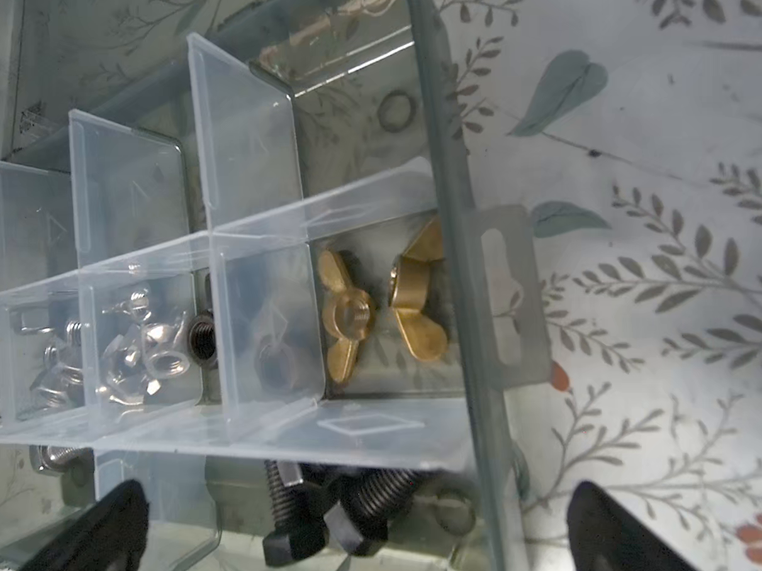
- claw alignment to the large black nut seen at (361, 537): right by 2 millimetres, down by 55 millimetres
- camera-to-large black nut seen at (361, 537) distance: 143 millimetres
